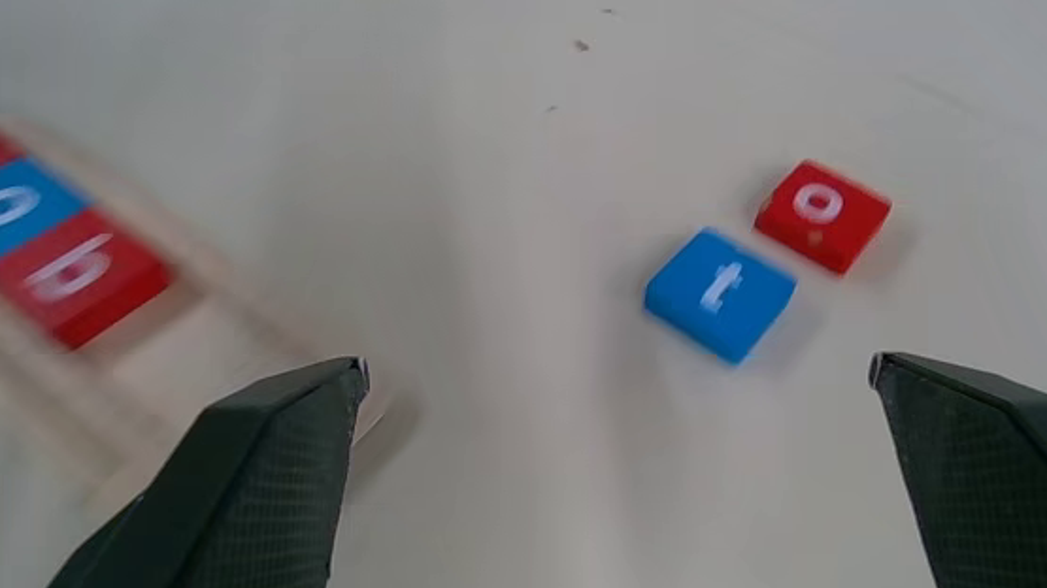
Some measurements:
the loose blocks width, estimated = 3.4 centimetres
lens-to-wooden tray distance = 20.7 centimetres
3D distance between the wooden tray and the loose blocks = 15.2 centimetres
